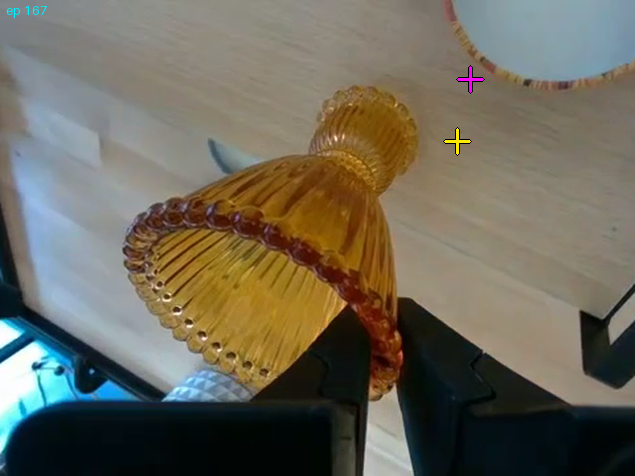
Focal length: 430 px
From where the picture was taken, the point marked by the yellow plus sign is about 5.9 inches away.
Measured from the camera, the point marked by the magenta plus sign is 5.5 inches away.
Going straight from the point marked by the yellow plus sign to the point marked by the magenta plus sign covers 0.8 inches.
